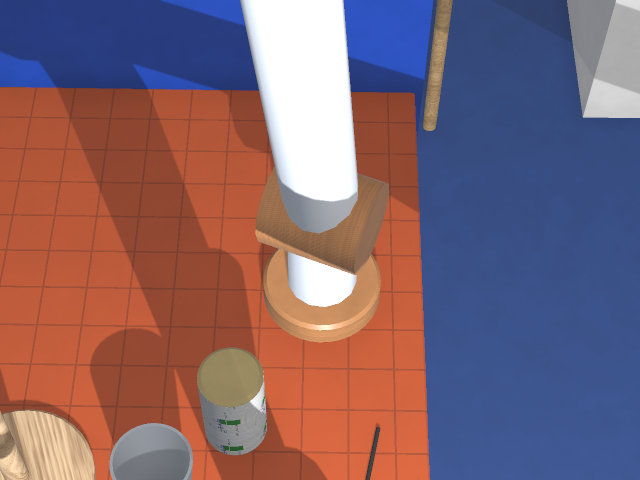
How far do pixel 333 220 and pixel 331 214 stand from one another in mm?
14

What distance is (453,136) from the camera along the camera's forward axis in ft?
8.459

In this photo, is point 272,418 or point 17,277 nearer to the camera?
point 272,418

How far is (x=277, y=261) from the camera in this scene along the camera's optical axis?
1.399 meters

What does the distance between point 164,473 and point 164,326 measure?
18.7 centimetres

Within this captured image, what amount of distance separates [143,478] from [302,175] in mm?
371

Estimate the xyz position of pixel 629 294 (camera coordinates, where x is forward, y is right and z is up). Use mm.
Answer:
(2366, 591, -104)

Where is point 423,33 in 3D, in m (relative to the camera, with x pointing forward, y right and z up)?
(1.495, 0.125, 0.249)

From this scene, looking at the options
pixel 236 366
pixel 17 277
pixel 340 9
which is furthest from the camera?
pixel 17 277

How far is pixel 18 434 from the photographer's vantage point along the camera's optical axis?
1.301 metres

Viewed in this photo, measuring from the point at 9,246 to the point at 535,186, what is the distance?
133.1cm

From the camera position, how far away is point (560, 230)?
2448 mm

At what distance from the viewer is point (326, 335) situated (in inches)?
53.72

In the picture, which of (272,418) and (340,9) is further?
(272,418)

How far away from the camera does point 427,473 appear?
1295 mm

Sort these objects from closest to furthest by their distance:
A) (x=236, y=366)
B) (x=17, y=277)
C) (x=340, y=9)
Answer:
(x=340, y=9), (x=236, y=366), (x=17, y=277)

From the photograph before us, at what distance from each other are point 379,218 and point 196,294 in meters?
0.252

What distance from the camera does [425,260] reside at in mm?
2406

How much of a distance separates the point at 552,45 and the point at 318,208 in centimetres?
166.9

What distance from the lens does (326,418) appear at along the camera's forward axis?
132.9cm

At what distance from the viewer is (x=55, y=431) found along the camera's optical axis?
1.303 metres

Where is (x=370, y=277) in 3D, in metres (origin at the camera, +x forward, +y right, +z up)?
(1.388, 0.057, -0.042)
